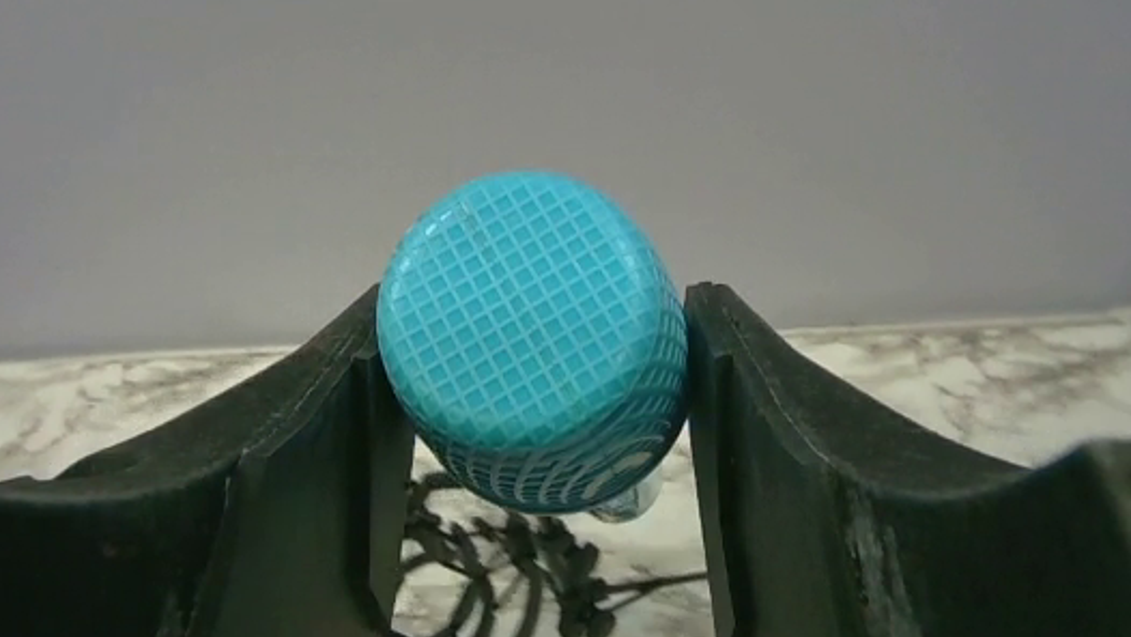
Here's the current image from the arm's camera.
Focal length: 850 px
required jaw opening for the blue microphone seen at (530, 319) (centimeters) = 4.1
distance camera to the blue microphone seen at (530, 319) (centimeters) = 10.7
